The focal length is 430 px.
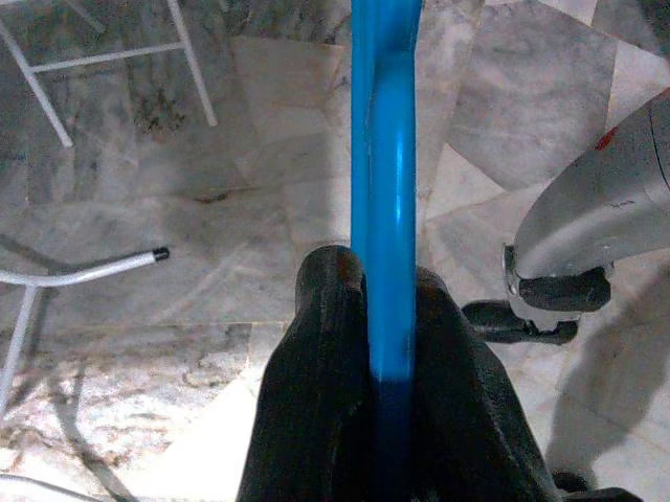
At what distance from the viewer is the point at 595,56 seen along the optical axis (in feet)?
3.02

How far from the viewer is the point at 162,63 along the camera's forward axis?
1110 millimetres

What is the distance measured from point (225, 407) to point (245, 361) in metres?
0.09

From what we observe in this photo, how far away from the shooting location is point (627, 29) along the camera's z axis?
0.93 metres

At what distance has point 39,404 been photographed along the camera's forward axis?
2.677 ft

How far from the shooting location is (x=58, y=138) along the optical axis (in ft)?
3.52

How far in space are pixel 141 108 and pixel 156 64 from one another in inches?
5.66

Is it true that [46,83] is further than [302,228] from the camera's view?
Yes

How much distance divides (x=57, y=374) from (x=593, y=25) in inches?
53.37

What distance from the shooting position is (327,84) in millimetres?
997

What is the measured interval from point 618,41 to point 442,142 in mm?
451

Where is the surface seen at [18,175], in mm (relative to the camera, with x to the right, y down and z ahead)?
(-791, -184, 1047)

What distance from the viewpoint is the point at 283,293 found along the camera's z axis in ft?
2.67

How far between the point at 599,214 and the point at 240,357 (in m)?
0.64

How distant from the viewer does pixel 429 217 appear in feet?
2.76

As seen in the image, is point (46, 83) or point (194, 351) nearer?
point (194, 351)

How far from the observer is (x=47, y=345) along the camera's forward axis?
85.8cm

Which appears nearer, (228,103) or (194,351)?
(194,351)

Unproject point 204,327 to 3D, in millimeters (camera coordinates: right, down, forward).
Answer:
(-256, 150, 812)

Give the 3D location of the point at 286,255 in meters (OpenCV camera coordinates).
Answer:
(-0.103, 0.012, 0.843)

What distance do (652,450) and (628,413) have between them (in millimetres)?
55
